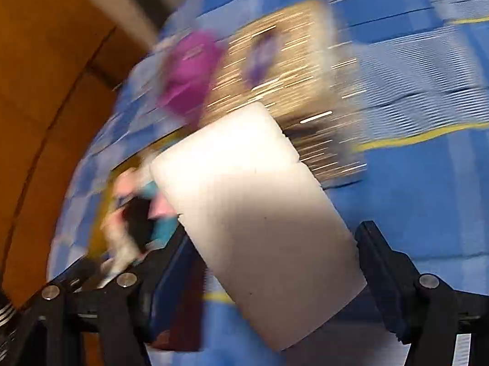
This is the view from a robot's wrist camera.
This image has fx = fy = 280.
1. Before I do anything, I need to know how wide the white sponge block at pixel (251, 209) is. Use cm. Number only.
5.5
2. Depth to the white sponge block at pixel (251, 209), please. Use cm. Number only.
10.4
